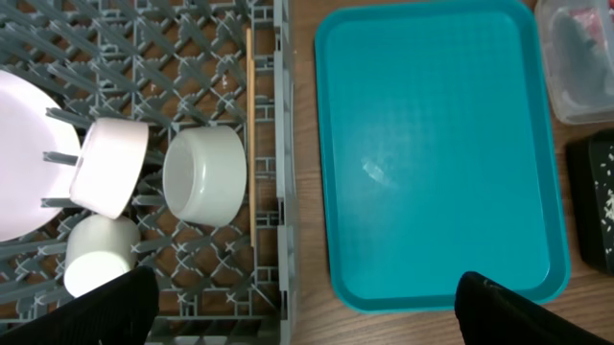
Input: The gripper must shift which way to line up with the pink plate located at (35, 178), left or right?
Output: Left
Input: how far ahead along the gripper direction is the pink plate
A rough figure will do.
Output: ~24 centimetres
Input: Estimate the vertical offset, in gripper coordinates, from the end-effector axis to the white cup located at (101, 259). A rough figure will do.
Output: 14 centimetres down
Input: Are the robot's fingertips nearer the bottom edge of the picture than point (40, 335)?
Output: No
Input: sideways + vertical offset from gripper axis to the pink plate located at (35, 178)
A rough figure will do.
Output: 31 centimetres to the left and 9 centimetres down
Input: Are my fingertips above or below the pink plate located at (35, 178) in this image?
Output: Below
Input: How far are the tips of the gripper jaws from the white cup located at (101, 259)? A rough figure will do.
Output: ~30 centimetres
